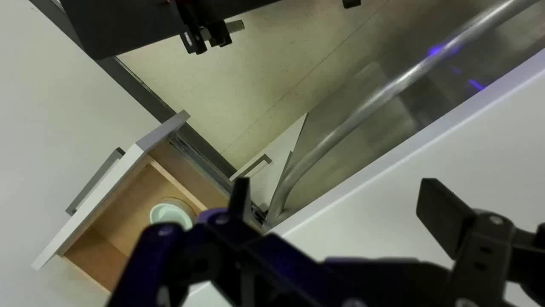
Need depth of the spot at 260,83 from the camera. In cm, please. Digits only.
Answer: 131.9
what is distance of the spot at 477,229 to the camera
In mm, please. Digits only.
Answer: 110
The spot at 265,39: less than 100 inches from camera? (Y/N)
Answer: Y
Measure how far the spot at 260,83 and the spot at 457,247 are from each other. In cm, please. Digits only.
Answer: 124.5
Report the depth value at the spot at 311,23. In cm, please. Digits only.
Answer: 116.4
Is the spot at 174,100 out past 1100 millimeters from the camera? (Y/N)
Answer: Y
